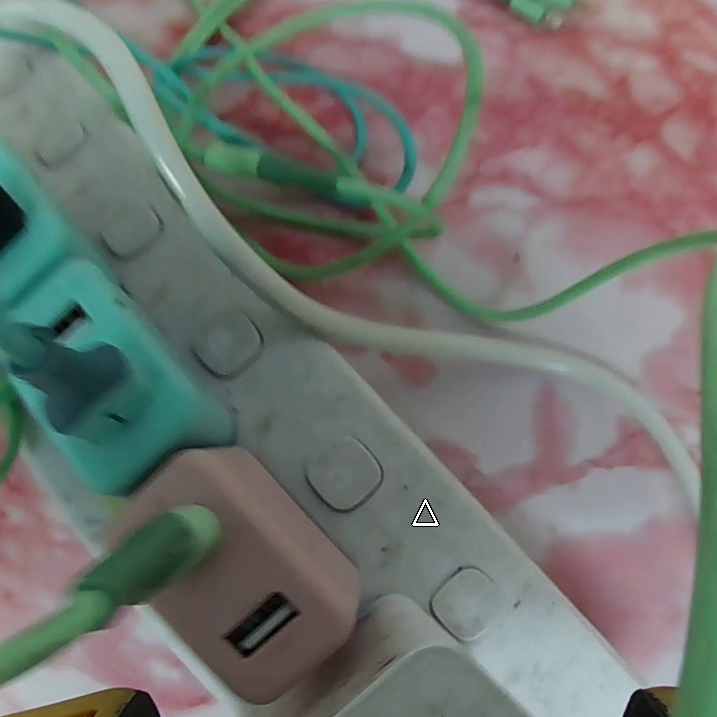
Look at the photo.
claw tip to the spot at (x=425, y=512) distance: 62 millimetres
